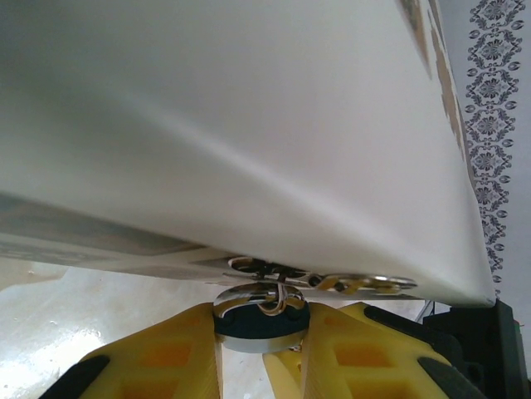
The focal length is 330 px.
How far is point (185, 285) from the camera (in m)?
0.172
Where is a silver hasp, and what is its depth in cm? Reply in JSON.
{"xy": [332, 283], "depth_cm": 9.1}
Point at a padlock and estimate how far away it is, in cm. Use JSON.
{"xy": [259, 322], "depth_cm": 8.3}
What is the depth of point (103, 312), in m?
0.139
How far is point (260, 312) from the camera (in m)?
0.085
